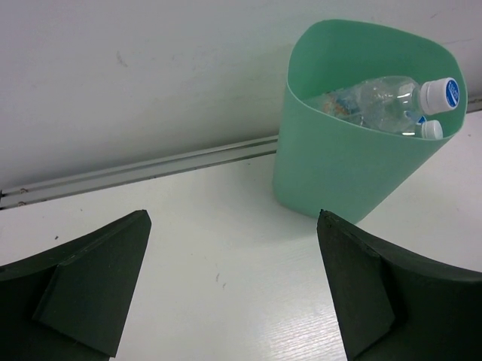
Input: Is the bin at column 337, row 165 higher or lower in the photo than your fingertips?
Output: higher
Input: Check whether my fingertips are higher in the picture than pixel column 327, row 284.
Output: yes
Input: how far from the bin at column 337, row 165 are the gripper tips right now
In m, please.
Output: ~0.269 m
